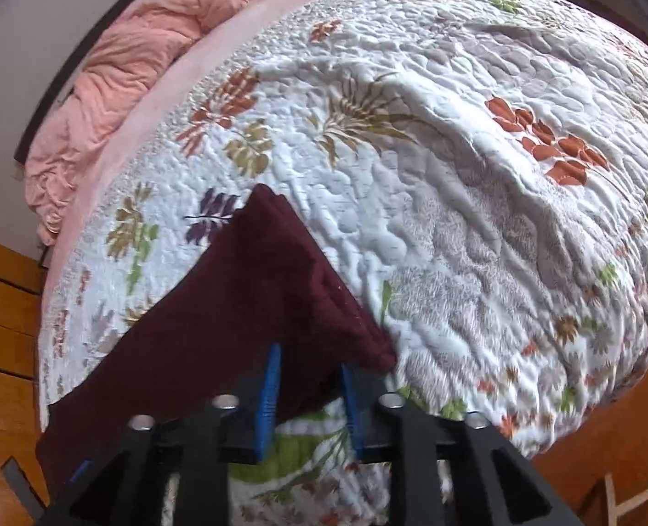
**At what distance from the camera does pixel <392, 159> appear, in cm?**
16.7

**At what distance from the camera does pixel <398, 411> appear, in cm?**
7.2

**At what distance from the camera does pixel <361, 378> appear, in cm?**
9.3

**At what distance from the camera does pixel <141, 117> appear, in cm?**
66.3

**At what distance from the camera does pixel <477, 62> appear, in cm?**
16.3

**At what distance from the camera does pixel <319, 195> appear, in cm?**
18.6

